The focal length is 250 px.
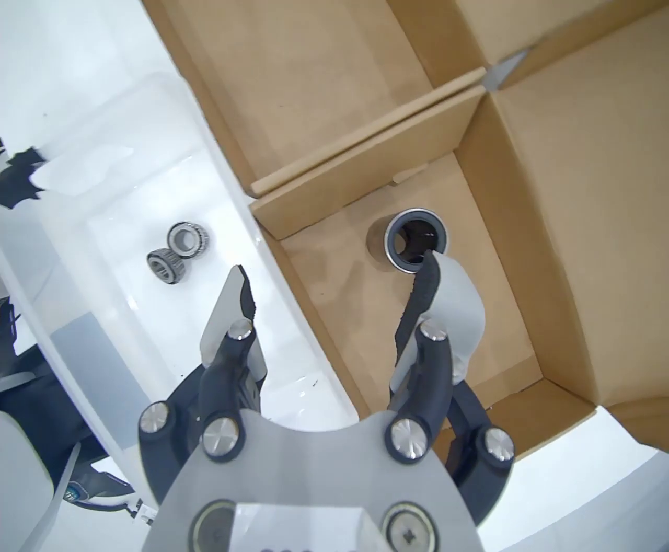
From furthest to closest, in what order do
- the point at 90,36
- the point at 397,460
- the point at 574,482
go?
the point at 574,482, the point at 90,36, the point at 397,460

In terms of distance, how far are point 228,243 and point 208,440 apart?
0.752ft

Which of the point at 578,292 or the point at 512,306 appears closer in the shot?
the point at 578,292

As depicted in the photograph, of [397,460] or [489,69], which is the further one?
[489,69]

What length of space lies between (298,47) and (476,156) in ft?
0.66

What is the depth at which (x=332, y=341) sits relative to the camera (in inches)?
10.66

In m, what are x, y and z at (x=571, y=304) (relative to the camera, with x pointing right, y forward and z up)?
(0.215, 0.203, -0.033)

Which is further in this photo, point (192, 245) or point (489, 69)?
point (192, 245)

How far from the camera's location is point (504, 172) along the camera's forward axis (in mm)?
204

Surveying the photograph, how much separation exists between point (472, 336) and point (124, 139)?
0.879 feet

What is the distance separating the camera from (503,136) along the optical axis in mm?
188

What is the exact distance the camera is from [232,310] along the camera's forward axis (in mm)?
99

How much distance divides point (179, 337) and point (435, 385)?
0.945 feet

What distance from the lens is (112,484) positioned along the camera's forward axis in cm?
56.4

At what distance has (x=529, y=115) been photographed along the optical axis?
6.84 inches

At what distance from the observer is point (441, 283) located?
0.305ft

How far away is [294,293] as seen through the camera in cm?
19.1

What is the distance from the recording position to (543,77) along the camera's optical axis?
0.530 ft

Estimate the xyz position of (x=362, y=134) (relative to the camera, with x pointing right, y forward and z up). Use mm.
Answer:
(28, 184, 98)

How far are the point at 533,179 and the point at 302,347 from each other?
0.26m

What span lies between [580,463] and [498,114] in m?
0.46

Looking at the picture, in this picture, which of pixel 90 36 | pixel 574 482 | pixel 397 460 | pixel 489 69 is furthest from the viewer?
pixel 574 482

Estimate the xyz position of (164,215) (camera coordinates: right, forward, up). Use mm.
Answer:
(-168, 260, 53)
